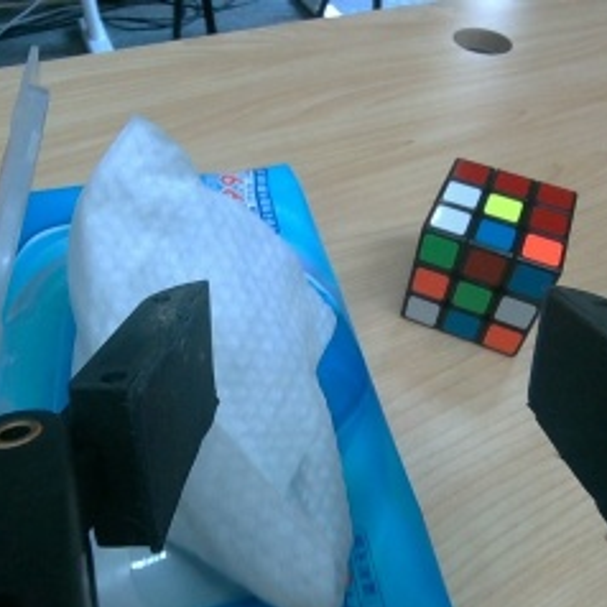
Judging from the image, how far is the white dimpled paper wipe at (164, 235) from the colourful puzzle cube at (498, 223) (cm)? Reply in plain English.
That's roughly 14.0 cm.
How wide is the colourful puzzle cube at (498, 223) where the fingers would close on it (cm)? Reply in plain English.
I'd estimate 5.5 cm.
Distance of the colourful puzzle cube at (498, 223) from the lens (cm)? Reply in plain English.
That's 22.5 cm.
